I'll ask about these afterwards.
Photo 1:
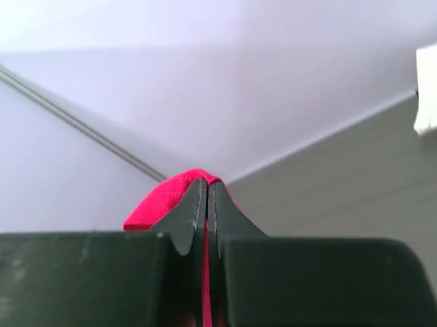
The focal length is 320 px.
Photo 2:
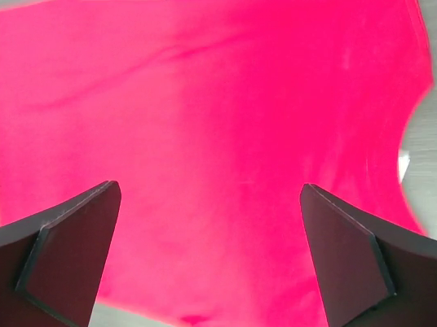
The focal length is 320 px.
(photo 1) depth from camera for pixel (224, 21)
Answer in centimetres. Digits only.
75.1
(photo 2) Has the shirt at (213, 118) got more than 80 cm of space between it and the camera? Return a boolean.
False
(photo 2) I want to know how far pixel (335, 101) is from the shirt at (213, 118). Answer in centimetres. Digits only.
13.7
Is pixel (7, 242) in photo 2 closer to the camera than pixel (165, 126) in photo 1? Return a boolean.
True
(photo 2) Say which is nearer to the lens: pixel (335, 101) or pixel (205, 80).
pixel (335, 101)
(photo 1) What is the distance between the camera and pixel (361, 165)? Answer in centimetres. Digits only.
78.7
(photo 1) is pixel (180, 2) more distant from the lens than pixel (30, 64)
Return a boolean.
False
